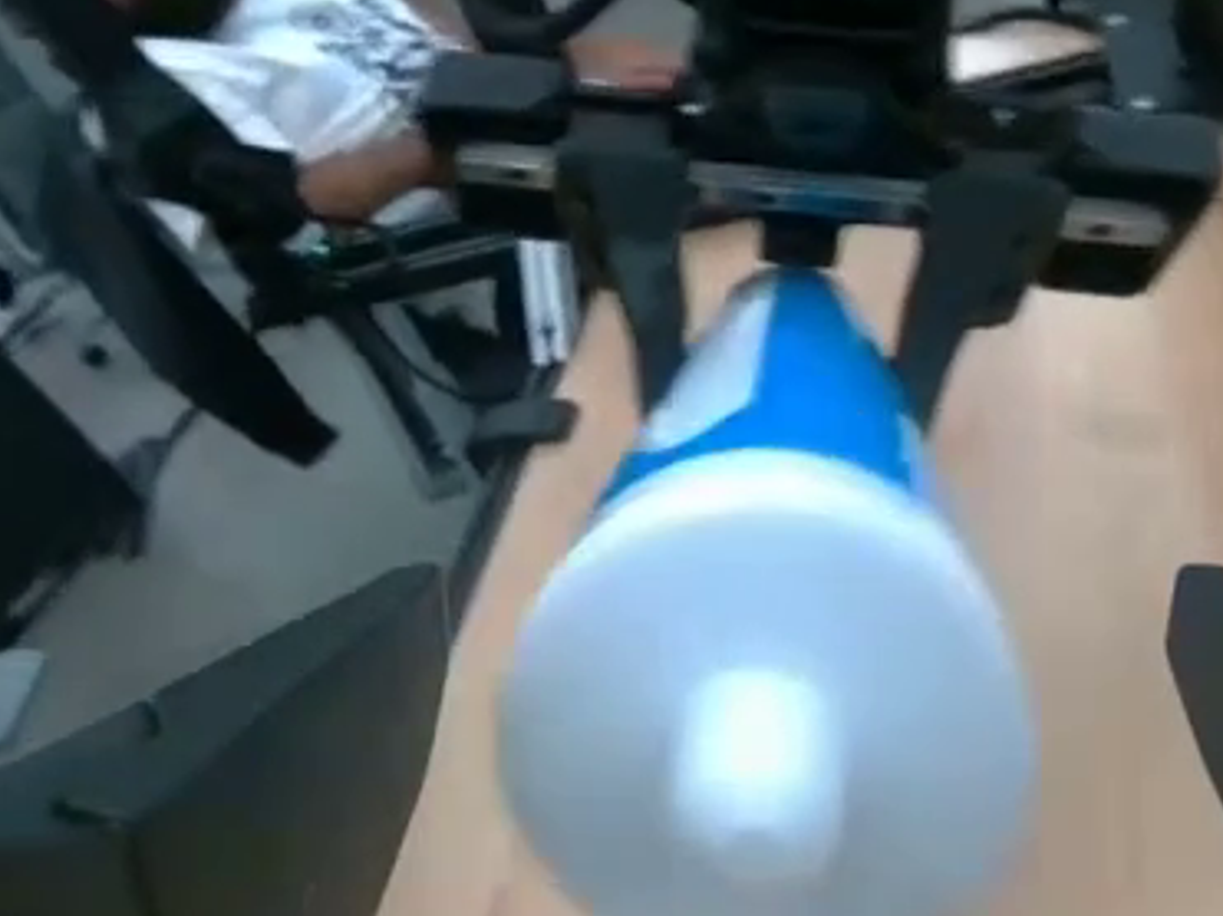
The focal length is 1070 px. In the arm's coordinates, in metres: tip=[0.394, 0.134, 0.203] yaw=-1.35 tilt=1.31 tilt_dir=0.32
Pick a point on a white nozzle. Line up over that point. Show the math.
White nozzle: at (759, 756)
Going straight down, the gripper lands at: (816, 609)
Error right in the picture: about -0.004 m
Error up in the picture: about -0.023 m
Picture right, in the arm's axes = (cos(yaw), sin(yaw)) = (cos(-1.35), sin(-1.35)) = (0.219, -0.976)
Picture up, in the arm's axes = (-sin(yaw), cos(yaw)) = (0.976, 0.219)
Move = error right * picture right + error up * picture up = -0.004 * (0.219, -0.976) + (-0.023) * (0.976, 0.219) = (-0.023, -0.001) m
Goal = tip + move = (0.394, 0.134) + (-0.023, -0.001) = (0.371, 0.133) m
Distance to move = sqrt((-0.023)^2 + (-0.001)^2) = 0.023 m
Lined up before moving (within 0.02 m)? 0.023 >= 0.02, so no
